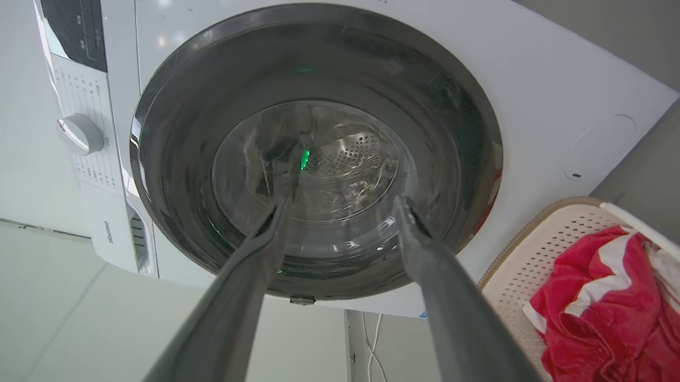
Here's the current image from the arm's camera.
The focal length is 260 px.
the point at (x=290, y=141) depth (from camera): 388 mm
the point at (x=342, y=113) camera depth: 364 mm
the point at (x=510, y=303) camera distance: 494 mm
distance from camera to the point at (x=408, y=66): 268 mm
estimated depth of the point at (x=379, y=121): 331 mm
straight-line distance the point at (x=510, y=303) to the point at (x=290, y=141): 507 mm
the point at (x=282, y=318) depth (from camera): 1306 mm
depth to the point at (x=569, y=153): 395 mm
